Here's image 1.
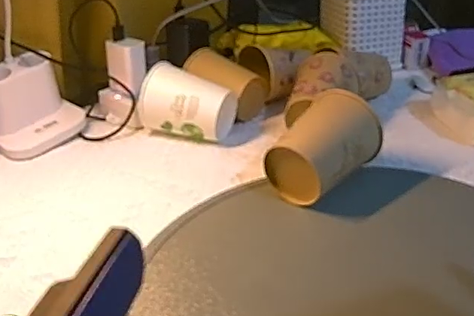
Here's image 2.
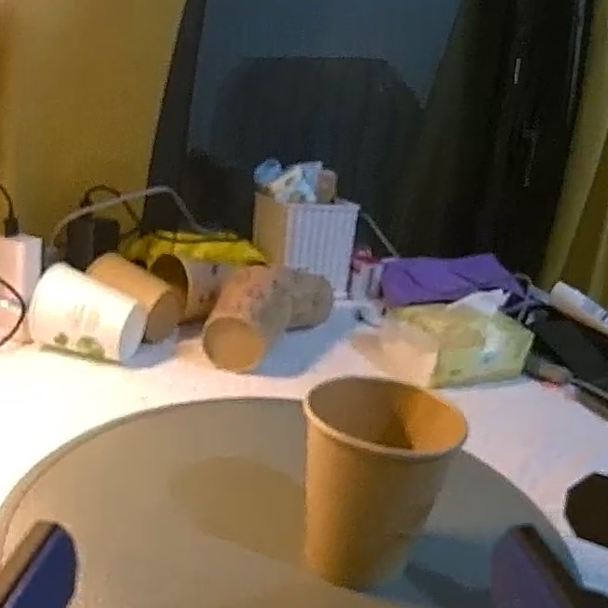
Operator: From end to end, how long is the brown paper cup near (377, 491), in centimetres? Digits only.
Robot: 9.6
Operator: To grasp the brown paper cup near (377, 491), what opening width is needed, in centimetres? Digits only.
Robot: 5.9
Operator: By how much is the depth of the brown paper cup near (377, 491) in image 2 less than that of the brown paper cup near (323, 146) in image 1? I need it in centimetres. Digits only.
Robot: 11.2
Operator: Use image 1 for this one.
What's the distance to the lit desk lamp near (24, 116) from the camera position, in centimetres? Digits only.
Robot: 41.3
